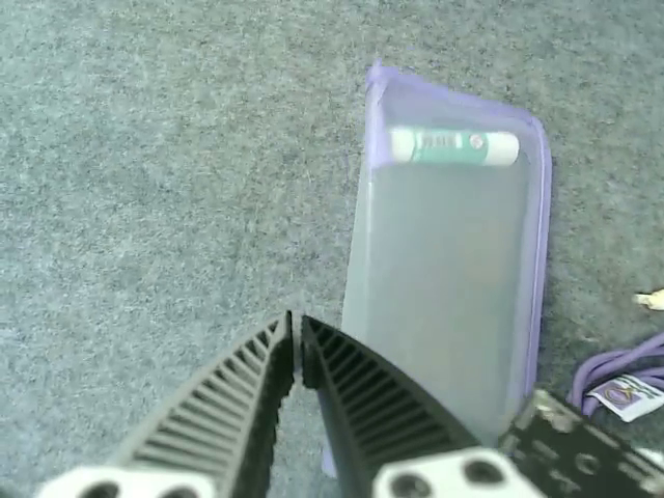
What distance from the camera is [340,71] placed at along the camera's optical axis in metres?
0.307

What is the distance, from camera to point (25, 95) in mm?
299

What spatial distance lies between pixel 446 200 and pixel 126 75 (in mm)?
218

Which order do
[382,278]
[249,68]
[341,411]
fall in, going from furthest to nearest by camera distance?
[249,68], [382,278], [341,411]

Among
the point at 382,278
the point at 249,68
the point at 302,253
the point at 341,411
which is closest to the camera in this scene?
the point at 341,411

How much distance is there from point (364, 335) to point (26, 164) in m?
0.232

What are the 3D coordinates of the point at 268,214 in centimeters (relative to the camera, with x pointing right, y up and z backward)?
(-3.8, 2.2, -28.7)

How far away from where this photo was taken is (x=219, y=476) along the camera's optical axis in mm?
76

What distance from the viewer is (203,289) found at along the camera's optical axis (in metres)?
0.277

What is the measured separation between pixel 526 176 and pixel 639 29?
0.145 metres

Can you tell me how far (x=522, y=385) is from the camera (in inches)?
10.20

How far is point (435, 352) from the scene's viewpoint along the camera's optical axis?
0.254m

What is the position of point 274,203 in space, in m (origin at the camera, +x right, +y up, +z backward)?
(-0.035, 0.028, -0.288)

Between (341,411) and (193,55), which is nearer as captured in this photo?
(341,411)

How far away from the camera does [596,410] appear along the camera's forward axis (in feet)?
0.883

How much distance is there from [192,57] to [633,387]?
0.331m

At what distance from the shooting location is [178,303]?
0.275m

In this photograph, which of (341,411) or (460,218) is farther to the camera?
(460,218)

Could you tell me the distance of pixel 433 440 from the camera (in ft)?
0.274

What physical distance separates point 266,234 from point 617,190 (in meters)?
0.221

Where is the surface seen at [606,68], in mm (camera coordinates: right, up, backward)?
(183, 120, -312)

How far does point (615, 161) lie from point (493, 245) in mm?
109

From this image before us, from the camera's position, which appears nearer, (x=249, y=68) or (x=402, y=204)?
(x=402, y=204)
